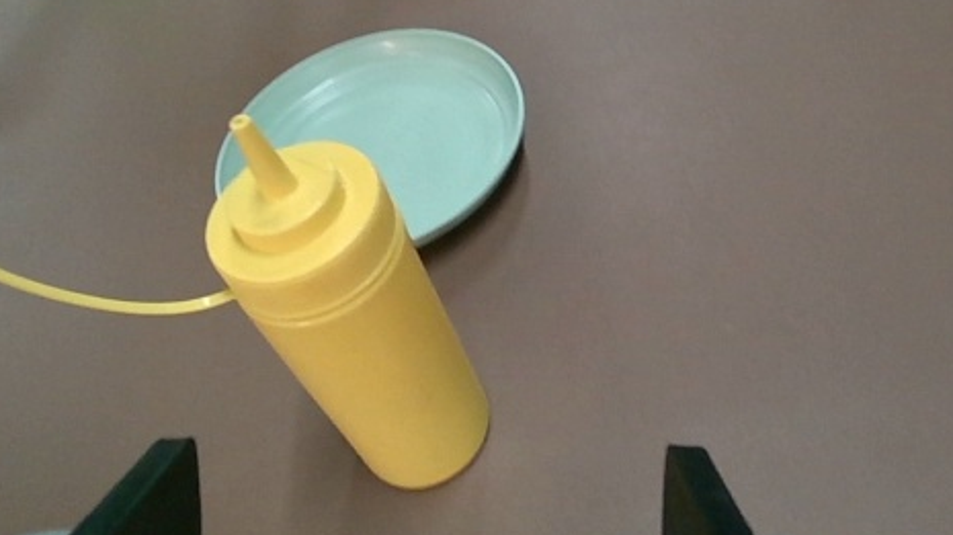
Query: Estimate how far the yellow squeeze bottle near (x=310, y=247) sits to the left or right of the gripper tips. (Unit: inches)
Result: left 1.7
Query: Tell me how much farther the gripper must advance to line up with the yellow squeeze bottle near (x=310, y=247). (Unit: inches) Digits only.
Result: 3.3
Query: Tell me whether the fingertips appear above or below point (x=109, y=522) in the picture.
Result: above
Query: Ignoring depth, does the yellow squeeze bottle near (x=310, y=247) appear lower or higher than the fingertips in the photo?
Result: higher
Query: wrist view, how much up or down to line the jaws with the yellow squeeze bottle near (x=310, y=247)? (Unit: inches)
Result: up 1.1
